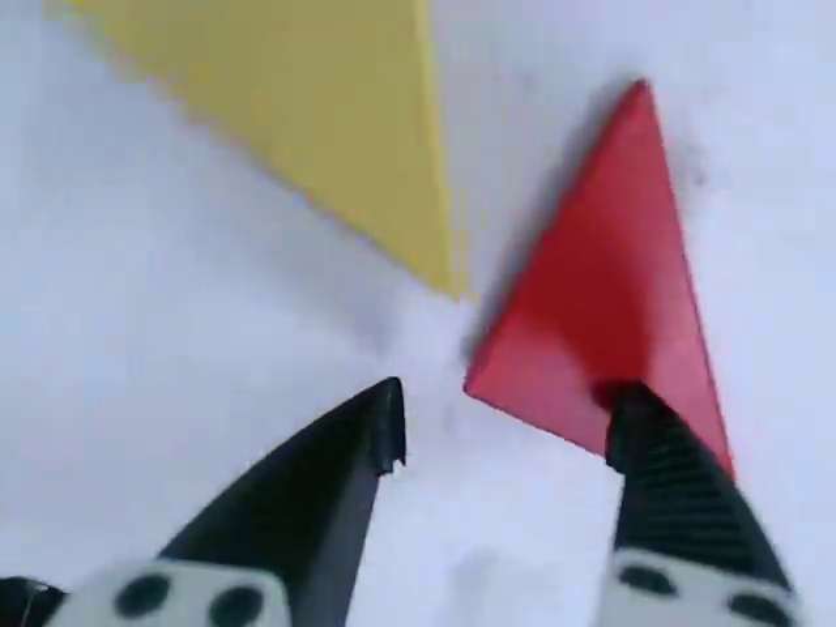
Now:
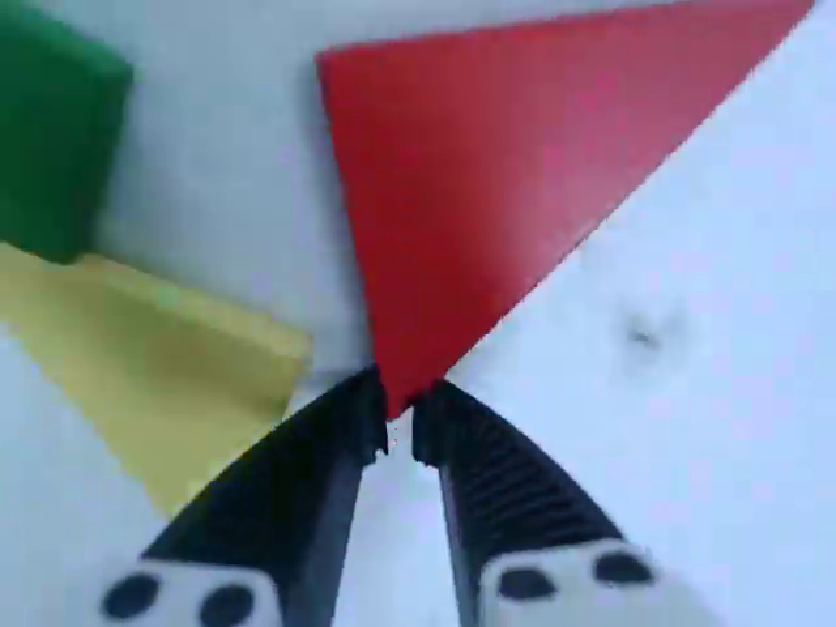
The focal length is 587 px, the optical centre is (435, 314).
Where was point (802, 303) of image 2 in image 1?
out of view
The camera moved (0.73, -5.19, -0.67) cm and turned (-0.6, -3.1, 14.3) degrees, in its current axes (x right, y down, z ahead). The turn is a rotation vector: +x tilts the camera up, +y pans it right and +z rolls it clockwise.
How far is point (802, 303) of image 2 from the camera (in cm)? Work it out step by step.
In image 1: out of view, so can't triangulate
Depth ≈ 12.2 cm
